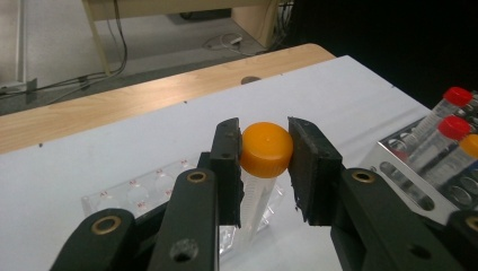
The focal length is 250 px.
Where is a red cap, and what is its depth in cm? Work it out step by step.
Location: (457, 95)
Edge pixels: (453, 104), (462, 88)
Size in the image = sqrt((462 - 453)^2 + (104 - 88)^2) = 18 px
Real size ≈ 1.9 cm
Depth = focal length * real size / size in the image = 250 * 1.9 / 18 = 26.4 cm
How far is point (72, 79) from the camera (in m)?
1.465
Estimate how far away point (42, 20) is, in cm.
190.6
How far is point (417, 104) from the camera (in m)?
0.460
